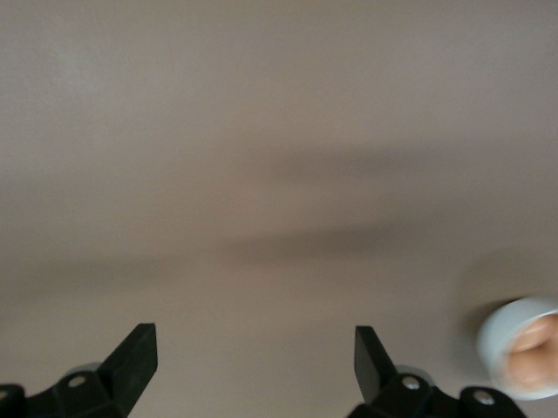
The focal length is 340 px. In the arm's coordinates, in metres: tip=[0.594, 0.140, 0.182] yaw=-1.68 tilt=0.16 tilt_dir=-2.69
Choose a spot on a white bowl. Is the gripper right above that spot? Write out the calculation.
White bowl: at (499, 334)
Spot straight below the gripper: (252, 222)
Offset right in the image: about 0.274 m
Offset up in the image: about -0.135 m
Image right, in the arm's axes = (cos(yaw), sin(yaw)) = (cos(-1.68), sin(-1.68)) = (-0.109, -0.994)
Image up, in the arm's axes = (-sin(yaw), cos(yaw)) = (0.994, -0.109)
Move = offset right * image right + offset up * image up = 0.274 * (-0.109, -0.994) + (-0.135) * (0.994, -0.109) = (-0.164, -0.258) m
Goal = tip + move = (0.594, 0.140) + (-0.164, -0.258) = (0.430, -0.118) m
Length of the move = sqrt((-0.164)^2 + (-0.258)^2) = 0.306 m
Lined up (within 0.02 m)? 0.306 >= 0.02, so no
